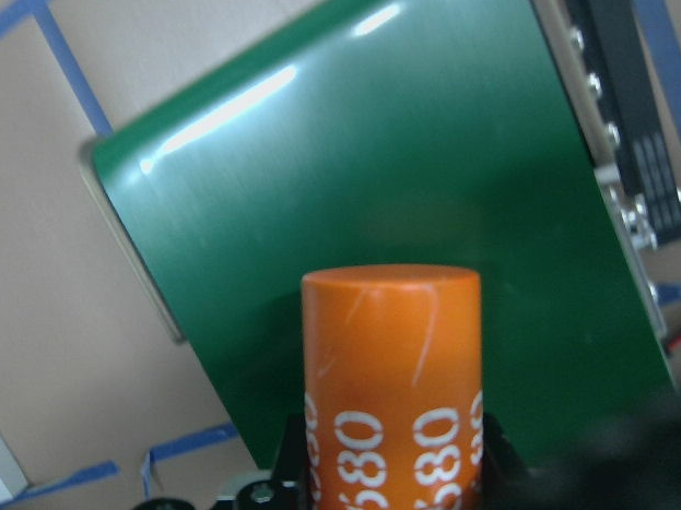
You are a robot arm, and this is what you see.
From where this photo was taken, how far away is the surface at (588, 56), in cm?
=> 14.8 cm
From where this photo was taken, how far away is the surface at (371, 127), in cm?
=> 15.6 cm
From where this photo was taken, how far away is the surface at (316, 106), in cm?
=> 15.8 cm
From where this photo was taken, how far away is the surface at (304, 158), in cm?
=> 16.3 cm
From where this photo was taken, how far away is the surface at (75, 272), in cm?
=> 28.7 cm
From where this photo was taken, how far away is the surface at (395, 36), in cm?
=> 14.7 cm
